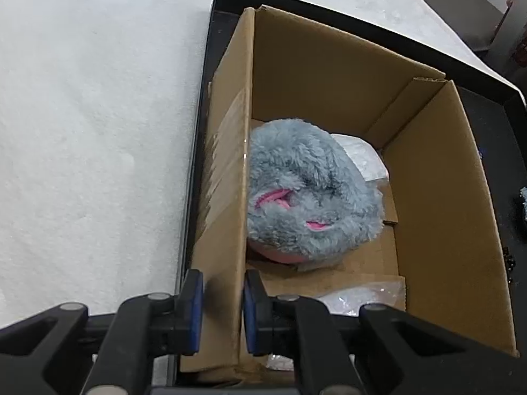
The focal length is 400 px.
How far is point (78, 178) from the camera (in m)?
0.247
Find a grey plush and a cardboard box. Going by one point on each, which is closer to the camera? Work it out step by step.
Grey plush: at (296, 156), depth ≈ 20.2 cm
Cardboard box: at (284, 64), depth ≈ 25.0 cm
Comparison: 20.2 < 25.0
Answer: grey plush
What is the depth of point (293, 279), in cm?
23.0
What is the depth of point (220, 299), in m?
0.137
